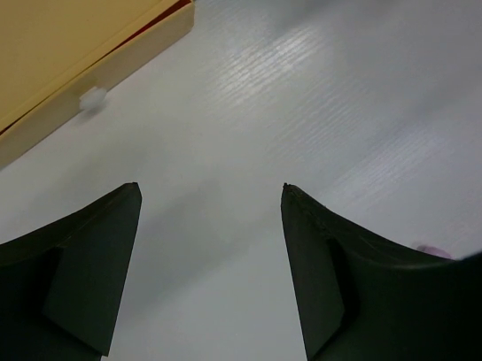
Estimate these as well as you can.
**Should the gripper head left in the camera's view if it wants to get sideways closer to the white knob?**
Yes.

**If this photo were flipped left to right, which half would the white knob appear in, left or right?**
Right.

